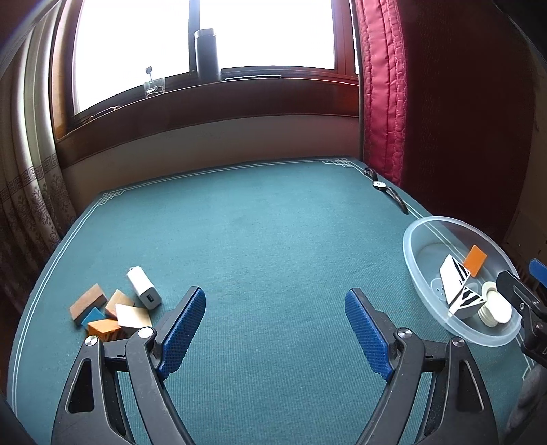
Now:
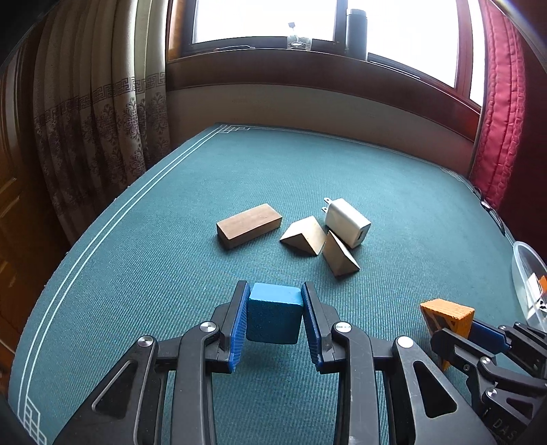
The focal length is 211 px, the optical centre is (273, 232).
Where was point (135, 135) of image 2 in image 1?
[45, 219]
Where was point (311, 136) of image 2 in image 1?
[171, 182]
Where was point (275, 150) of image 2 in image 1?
[130, 215]
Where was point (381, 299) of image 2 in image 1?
hidden
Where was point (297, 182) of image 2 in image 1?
[132, 249]
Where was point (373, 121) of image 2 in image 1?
[236, 141]
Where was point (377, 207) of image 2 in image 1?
[195, 252]
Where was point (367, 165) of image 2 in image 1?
[210, 199]
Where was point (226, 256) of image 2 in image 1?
[78, 330]
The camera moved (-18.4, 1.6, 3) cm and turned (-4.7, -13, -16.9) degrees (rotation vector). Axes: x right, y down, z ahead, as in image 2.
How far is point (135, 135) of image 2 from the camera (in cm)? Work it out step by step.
Same point in image 1: (45, 219)
Lens distortion: too large to triangulate
Depth by eye ≈ 50.0 cm
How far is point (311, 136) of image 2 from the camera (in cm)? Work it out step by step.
Same point in image 1: (171, 182)
Lens distortion: too large to triangulate
Depth by eye ≈ 46.8 cm
